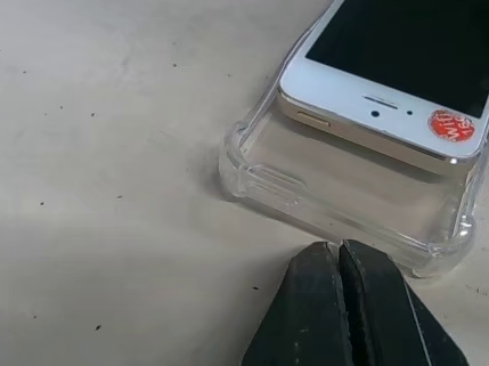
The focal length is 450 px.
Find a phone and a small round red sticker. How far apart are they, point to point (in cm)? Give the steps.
Phone: at (398, 70), depth ≈ 12.1 cm
Small round red sticker: at (448, 125), depth ≈ 11.1 cm
Offset in the image plane ≈ 2.0 cm
Depth offset = 12.1 - 11.1 = 1.0 cm
Straight-line distance = sqrt(offset in the image plane^2 + depth offset^2) = sqrt(2.0^2 + 1.0^2) = 2.2 cm
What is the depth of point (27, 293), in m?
0.091
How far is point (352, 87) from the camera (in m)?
0.116
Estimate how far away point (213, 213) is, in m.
0.105
